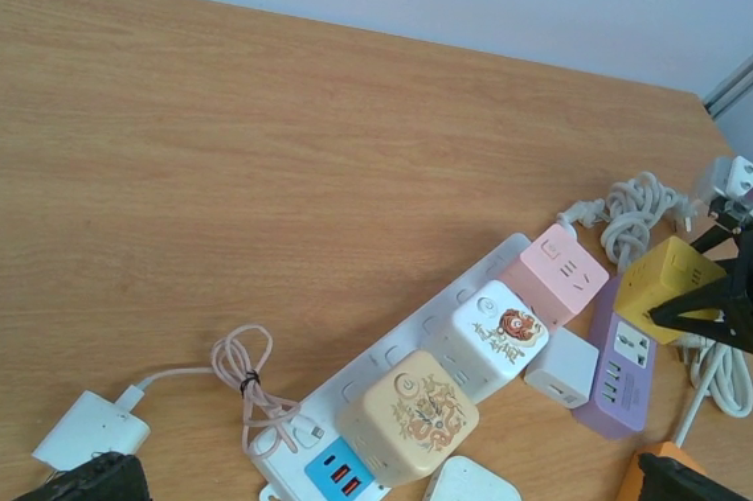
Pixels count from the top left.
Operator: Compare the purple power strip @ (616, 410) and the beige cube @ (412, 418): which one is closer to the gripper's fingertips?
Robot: beige cube
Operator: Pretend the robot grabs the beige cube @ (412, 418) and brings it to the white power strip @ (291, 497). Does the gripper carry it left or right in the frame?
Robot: left
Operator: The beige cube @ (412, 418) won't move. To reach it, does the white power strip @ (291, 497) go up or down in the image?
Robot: up
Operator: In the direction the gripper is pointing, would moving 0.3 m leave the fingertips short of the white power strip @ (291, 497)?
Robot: No
